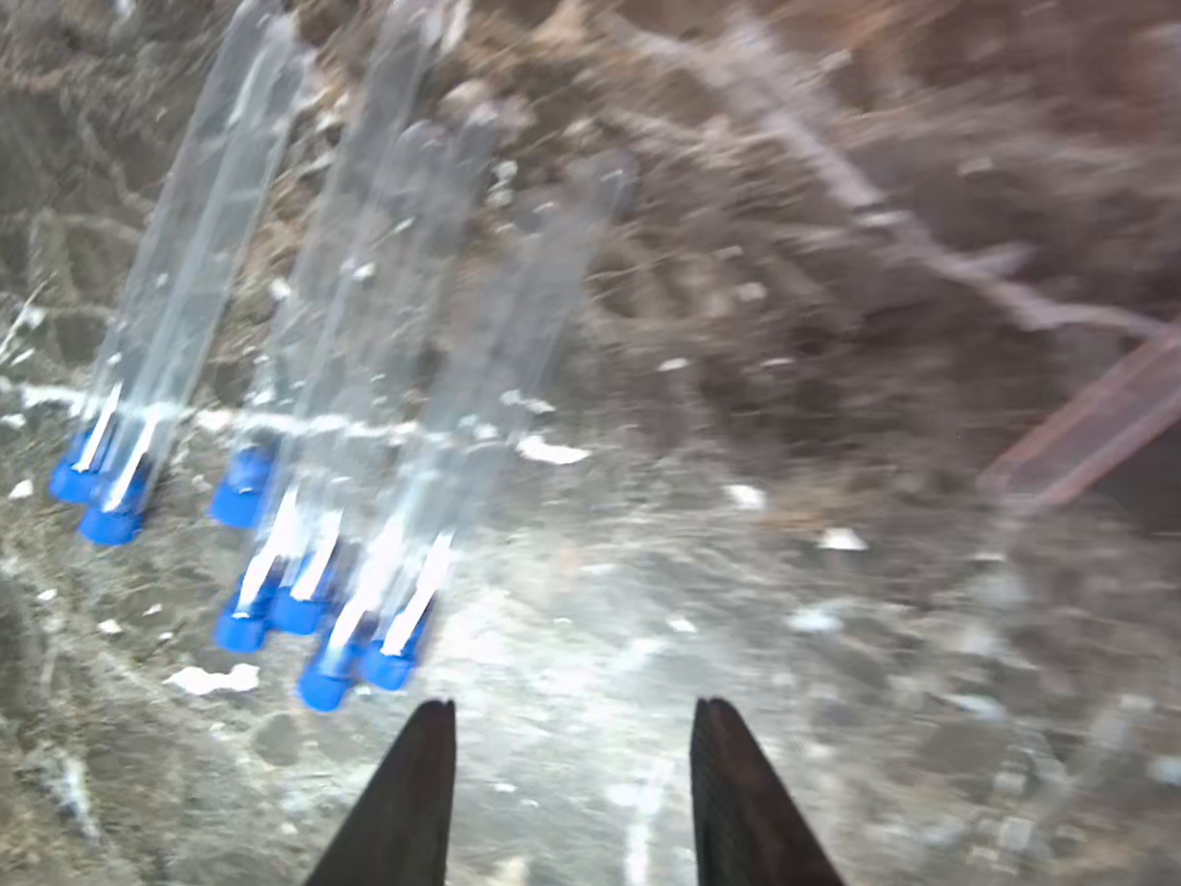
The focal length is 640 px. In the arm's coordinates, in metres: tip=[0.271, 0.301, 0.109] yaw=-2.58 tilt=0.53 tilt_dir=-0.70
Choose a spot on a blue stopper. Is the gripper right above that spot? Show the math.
Blue stopper: pixel (253, 464)
Where the gripper would land: (627, 559)
Error right in the picture: about -0.119 m
Error up in the picture: about 0.024 m
Picture right, in the arm's axes = (cos(yaw), sin(yaw)) = (cos(-2.58), sin(-2.58)) = (-0.846, -0.533)
Picture up, in the arm's axes = (-sin(yaw), cos(yaw)) = (0.533, -0.846)
Move = error right * picture right + error up * picture up = -0.119 * (-0.846, -0.533) + 0.024 * (0.533, -0.846) = (0.113, 0.043) m
Goal = tip + move = (0.271, 0.301) + (0.113, 0.043) = (0.384, 0.344) m
Length of the move = sqrt(0.113^2 + 0.043^2) = 0.121 m
Lined up (within 0.02 m)? 0.121 >= 0.02, so no
